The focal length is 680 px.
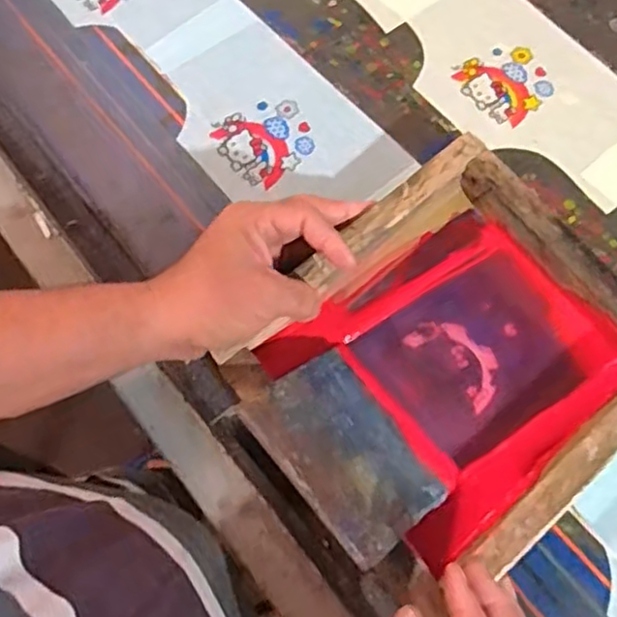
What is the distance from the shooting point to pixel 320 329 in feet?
1.715

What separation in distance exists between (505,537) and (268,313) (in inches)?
7.94

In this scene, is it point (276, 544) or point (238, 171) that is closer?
point (276, 544)

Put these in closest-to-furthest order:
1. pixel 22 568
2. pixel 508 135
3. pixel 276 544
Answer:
pixel 22 568
pixel 276 544
pixel 508 135

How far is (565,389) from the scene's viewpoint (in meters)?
0.489

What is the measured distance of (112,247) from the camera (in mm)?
644

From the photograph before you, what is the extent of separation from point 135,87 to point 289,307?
0.947 feet

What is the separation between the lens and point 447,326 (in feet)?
1.667

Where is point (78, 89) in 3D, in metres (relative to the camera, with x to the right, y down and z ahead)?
(-0.208, -0.201, 0.626)

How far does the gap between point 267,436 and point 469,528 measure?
0.151 metres

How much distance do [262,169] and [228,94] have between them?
82 mm

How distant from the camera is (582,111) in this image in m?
0.562

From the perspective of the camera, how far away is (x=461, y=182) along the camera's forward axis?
52.0 centimetres

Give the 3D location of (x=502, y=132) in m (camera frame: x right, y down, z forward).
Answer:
(0.168, -0.153, 0.567)

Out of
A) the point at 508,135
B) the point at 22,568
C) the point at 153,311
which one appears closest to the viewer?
the point at 22,568

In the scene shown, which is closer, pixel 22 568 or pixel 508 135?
pixel 22 568

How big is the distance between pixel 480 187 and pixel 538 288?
0.289 feet

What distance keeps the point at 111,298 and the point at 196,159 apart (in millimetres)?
184

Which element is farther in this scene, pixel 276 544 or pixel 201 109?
pixel 201 109

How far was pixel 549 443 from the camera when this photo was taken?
48.1 cm

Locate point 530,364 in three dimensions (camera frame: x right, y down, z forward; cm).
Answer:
(16.4, 4.0, 49.6)

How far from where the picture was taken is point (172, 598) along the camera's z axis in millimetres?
385

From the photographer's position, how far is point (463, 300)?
20.13 inches
